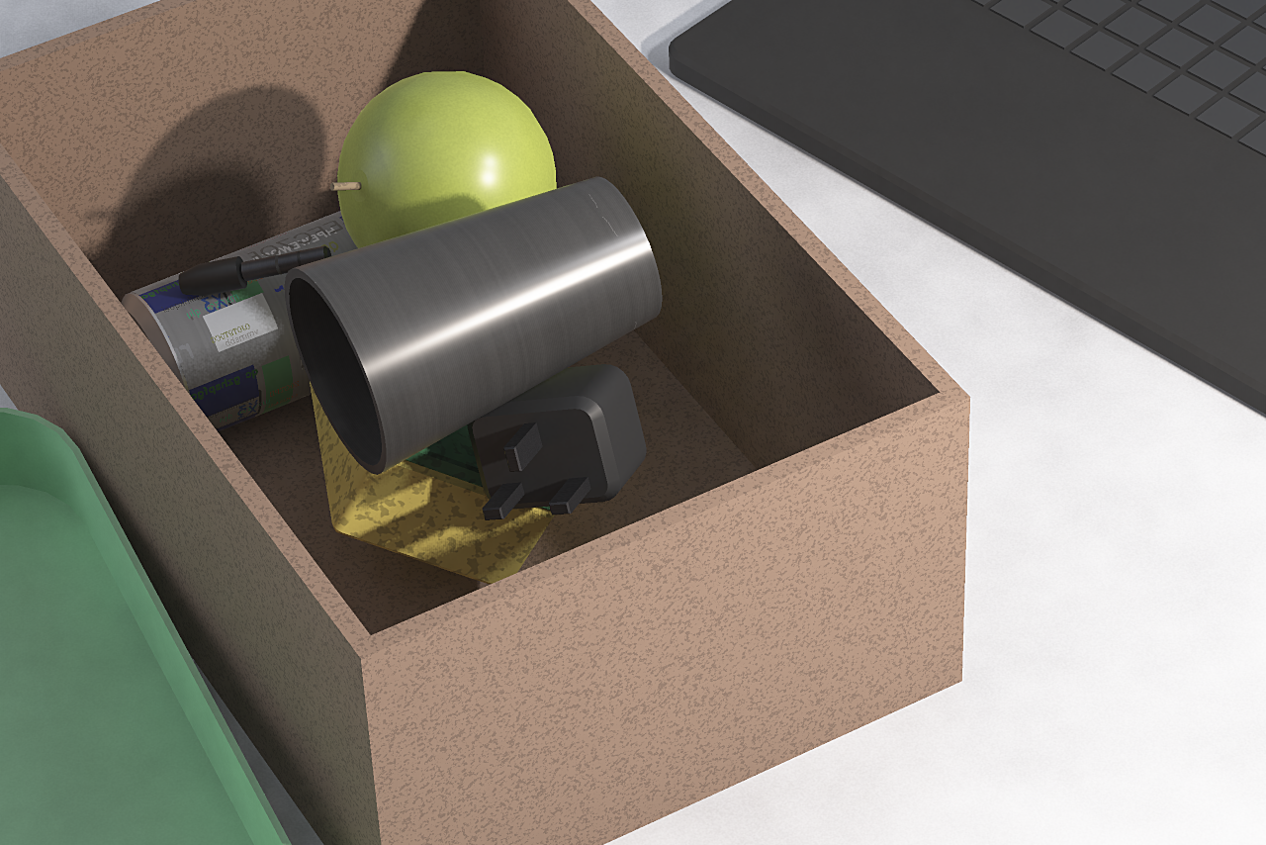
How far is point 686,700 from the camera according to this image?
4.109ft

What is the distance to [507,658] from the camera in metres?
1.20

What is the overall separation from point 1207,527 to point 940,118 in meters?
0.21

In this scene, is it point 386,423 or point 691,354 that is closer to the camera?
point 386,423

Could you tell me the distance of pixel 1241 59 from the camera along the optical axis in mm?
1520

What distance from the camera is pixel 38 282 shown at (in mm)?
1333

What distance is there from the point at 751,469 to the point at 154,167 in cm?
22.6

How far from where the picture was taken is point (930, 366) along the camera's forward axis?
1246 millimetres

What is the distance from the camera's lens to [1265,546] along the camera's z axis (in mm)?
1356

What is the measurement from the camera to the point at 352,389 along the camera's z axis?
1289 mm

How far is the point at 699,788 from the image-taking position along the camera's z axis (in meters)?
1.28

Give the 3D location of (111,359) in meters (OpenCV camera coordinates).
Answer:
(-0.158, -0.019, 1.288)

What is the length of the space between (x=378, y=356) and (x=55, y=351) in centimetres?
16.0

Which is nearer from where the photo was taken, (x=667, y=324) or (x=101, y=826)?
(x=101, y=826)

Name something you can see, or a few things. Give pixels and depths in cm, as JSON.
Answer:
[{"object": "cup", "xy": [467, 315], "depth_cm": 124.1}]

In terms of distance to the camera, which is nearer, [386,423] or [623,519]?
[386,423]

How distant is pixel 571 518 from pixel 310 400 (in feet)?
0.35

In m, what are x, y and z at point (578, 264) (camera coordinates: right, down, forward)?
(-0.016, -0.047, 1.257)
